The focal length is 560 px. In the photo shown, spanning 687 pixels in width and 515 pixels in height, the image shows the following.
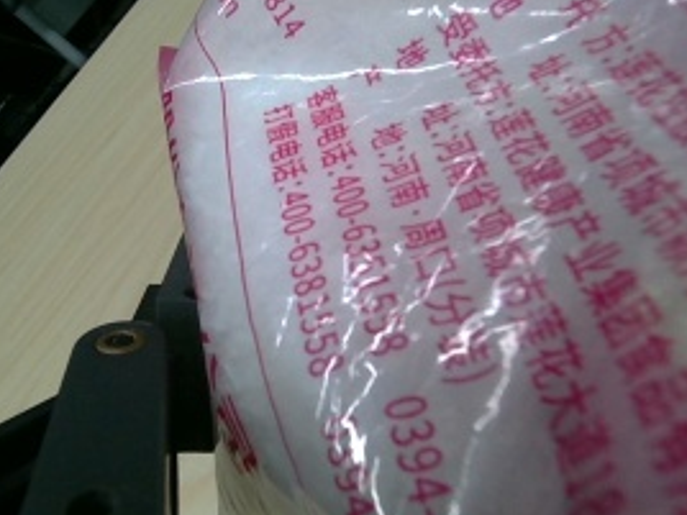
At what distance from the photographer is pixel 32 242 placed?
350 mm

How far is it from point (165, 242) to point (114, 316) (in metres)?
0.047

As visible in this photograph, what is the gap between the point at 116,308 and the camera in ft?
0.921

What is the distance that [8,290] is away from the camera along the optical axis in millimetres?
338

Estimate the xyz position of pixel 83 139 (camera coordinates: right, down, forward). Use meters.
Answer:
(-0.186, -0.084, 0.377)

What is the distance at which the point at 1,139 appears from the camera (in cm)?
138.9

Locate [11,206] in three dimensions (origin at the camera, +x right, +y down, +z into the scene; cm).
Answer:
(-24.6, -3.8, 38.6)

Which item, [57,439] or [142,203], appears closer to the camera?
[57,439]

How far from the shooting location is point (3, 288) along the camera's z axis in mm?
342

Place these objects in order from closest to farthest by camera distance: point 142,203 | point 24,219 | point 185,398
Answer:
point 185,398 → point 142,203 → point 24,219

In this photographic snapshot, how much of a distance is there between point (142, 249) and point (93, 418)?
243 millimetres

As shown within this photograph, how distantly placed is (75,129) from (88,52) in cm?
135.9

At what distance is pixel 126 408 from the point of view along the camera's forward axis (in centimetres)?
6.7

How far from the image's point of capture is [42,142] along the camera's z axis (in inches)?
16.03

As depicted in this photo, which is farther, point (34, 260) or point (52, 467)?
point (34, 260)

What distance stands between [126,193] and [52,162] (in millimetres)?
107

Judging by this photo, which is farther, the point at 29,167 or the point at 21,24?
the point at 21,24

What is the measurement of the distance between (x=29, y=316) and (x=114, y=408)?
0.296m

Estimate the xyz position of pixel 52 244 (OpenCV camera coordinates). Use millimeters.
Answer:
(-186, -8, 337)

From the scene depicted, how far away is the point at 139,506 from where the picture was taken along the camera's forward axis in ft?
0.173

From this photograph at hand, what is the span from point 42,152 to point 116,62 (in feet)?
0.291

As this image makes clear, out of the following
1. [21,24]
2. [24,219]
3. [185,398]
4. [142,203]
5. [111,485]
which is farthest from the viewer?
[21,24]

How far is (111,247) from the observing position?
1.007 ft
